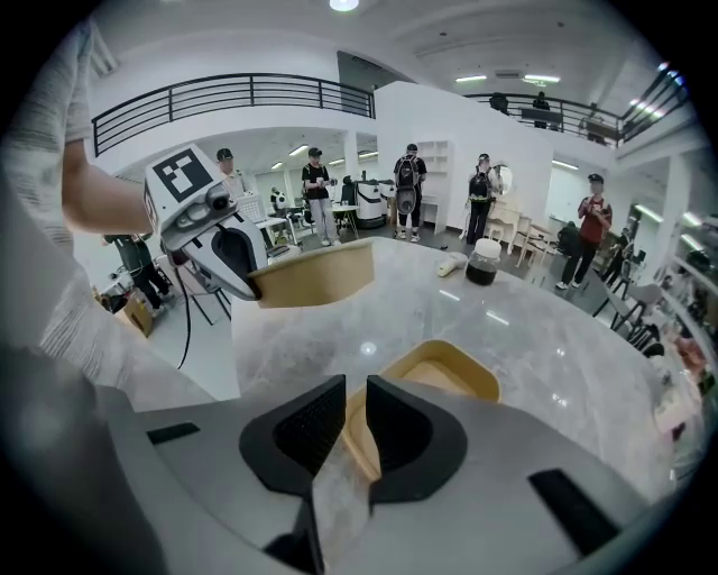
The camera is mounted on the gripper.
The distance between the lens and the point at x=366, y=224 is 3.7 meters.
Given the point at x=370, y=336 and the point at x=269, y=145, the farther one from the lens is the point at x=269, y=145.
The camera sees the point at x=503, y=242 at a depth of 2.8 meters.
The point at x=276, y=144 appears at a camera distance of 2.9 meters.
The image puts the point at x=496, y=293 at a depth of 0.4 meters.
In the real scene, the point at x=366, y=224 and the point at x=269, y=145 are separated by 3.0 meters, point to point.
